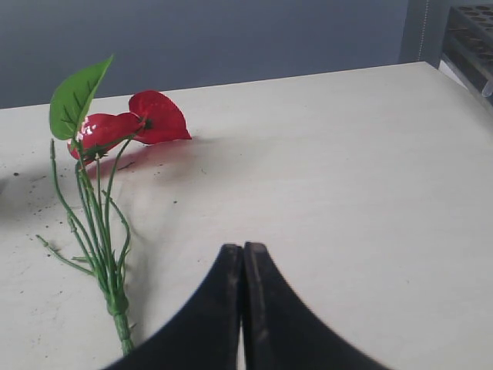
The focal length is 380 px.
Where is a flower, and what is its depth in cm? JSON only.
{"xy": [162, 119], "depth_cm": 48.8}
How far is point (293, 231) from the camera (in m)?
0.368
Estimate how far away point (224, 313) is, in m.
0.077
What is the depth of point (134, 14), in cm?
85.6
